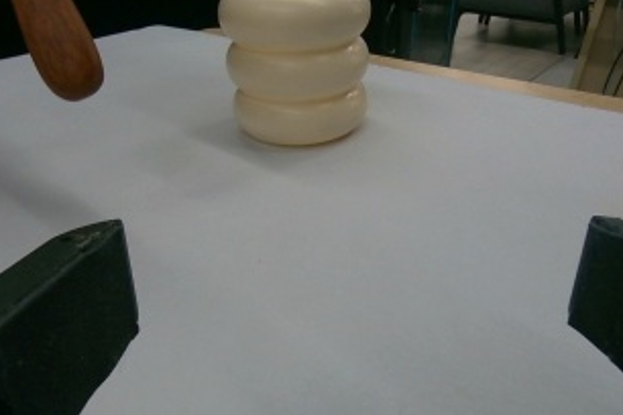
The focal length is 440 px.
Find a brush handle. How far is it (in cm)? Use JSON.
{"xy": [55, 33], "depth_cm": 20.1}
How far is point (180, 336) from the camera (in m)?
0.18
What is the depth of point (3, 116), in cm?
39.6
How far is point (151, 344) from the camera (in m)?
0.18
